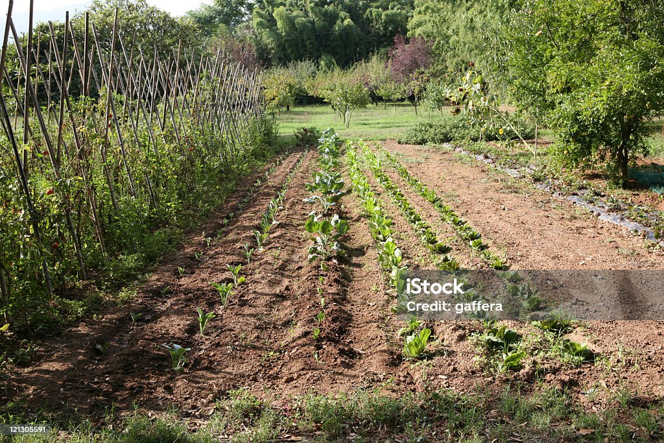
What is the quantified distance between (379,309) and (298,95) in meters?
39.9

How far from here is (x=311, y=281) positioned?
5684 millimetres

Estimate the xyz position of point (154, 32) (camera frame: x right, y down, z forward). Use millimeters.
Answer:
(-7800, -8297, 22906)

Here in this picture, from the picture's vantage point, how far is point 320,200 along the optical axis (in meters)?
8.67

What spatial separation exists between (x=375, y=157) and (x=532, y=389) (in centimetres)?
896

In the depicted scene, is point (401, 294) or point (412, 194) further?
point (412, 194)

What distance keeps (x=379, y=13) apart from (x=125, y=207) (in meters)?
53.5

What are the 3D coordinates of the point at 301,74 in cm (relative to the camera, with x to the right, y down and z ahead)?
(-228, -1084, 3866)

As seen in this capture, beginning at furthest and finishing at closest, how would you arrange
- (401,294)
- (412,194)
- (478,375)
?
(412,194)
(401,294)
(478,375)

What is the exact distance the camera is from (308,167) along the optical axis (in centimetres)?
1350

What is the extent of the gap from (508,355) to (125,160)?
548 cm

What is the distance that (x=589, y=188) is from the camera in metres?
9.47

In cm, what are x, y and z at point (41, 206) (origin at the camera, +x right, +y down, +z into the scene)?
(-268, -14, 482)

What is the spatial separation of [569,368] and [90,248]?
15.6ft

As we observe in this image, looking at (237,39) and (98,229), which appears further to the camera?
(237,39)

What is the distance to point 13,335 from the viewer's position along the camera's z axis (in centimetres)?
431

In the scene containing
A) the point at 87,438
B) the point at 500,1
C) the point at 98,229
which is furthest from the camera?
the point at 500,1

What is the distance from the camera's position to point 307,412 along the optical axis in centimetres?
339

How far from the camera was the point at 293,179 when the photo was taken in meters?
11.7

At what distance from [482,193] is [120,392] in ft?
24.2

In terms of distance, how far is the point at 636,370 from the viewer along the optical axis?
12.0 ft

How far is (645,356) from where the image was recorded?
152 inches

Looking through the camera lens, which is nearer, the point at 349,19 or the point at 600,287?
the point at 600,287
